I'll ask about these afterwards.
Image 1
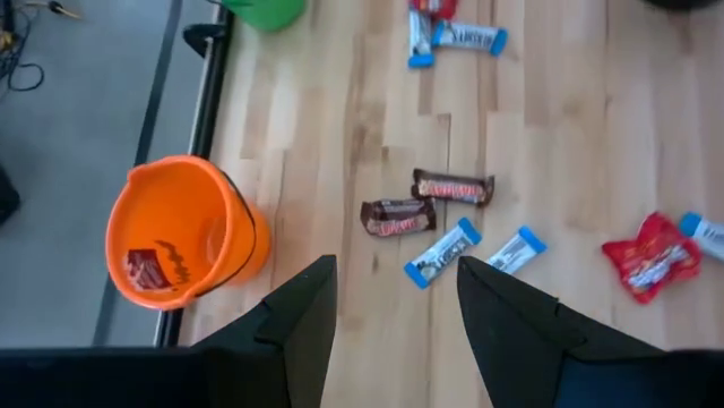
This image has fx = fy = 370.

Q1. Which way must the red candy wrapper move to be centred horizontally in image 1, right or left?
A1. left

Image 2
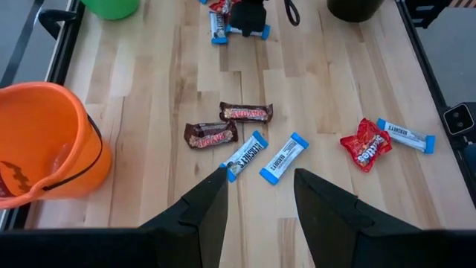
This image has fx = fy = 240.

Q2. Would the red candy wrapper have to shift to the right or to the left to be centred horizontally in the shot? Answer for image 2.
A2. left

